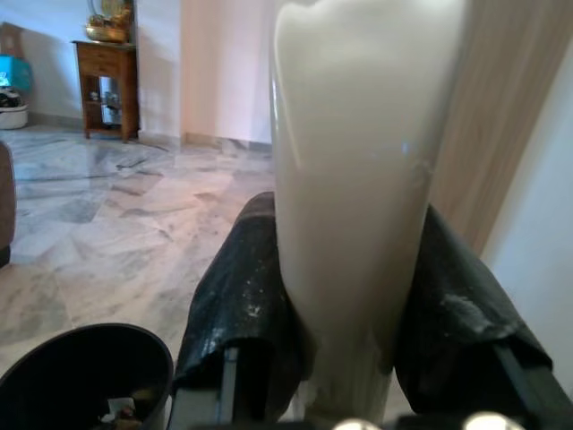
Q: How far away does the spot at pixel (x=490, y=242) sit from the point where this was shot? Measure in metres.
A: That's 1.029m.
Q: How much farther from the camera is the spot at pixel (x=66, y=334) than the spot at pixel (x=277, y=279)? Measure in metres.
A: Close to 0.617m.
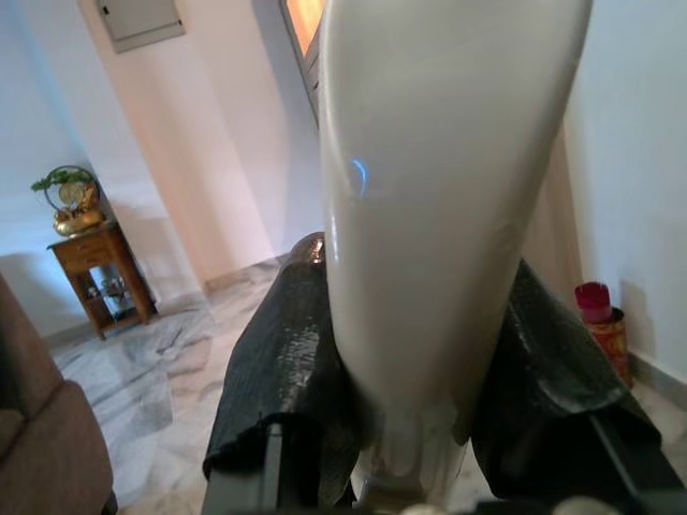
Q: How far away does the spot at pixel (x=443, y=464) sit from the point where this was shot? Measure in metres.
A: That's 0.069m.
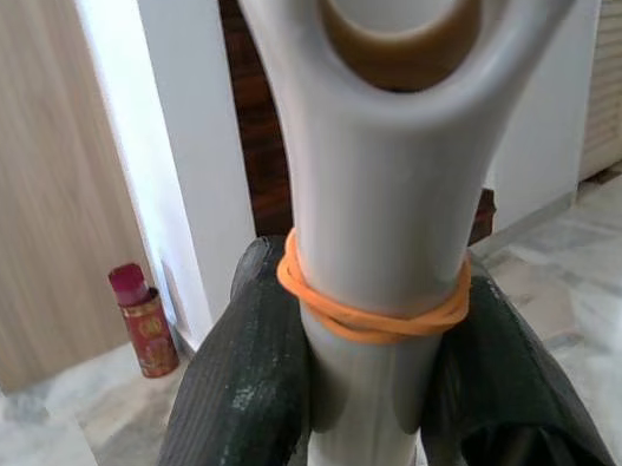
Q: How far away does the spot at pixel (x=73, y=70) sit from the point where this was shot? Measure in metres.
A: That's 1.138m.
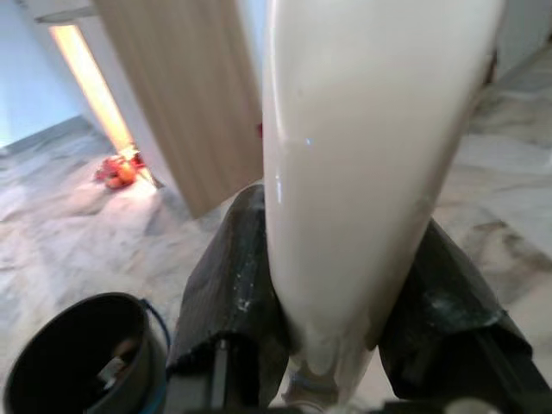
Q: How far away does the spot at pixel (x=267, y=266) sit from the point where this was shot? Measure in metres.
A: That's 0.060m.
